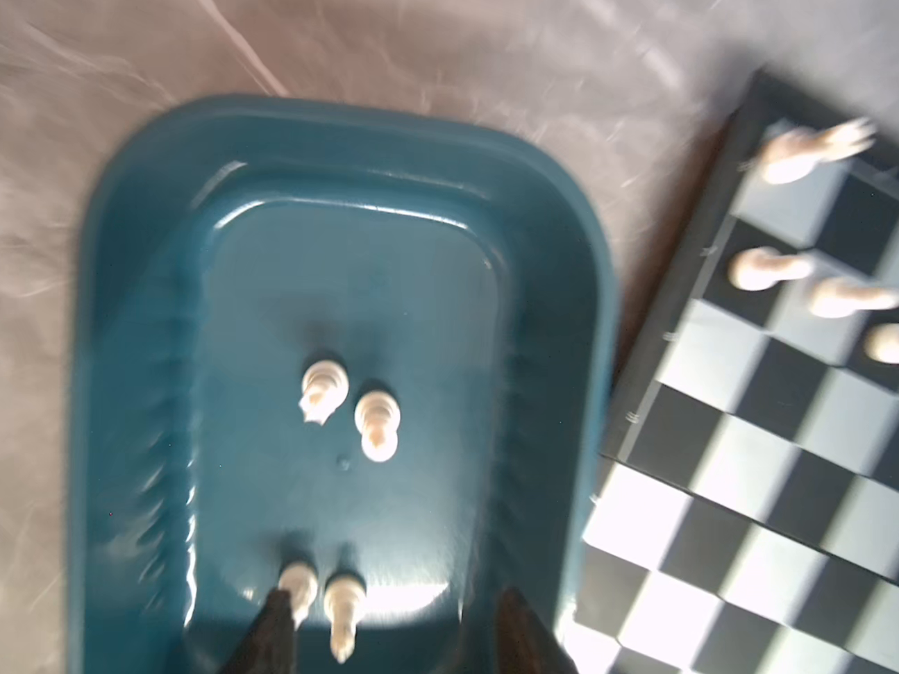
Question: If this photo were flipped top-to-bottom, on which side of centre would the teal tray at pixel (296, 232) be: left or right?
Answer: left

Question: Should a rope on the white pawn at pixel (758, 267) be pulled leftwards to centre it in the frame?
Answer: yes

